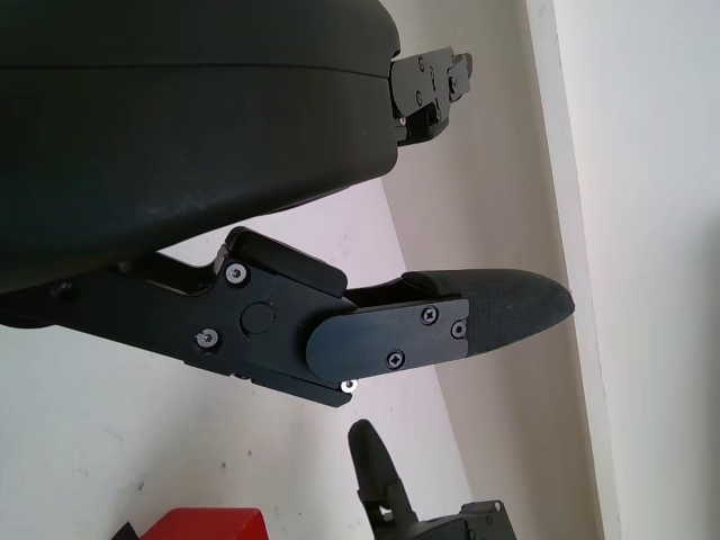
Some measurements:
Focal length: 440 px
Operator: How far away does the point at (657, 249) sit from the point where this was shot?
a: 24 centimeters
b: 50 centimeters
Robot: b
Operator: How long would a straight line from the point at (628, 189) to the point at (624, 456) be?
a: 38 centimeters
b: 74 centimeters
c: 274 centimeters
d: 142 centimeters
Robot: a
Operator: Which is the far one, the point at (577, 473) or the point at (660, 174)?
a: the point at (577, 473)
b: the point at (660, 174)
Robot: a
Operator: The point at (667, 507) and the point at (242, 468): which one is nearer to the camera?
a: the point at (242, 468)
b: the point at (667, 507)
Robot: a
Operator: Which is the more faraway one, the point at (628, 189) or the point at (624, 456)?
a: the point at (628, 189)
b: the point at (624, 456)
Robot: b
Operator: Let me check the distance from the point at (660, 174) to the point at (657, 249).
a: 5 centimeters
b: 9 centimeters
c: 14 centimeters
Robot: b
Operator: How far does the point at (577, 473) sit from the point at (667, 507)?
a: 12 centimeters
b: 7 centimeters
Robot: a
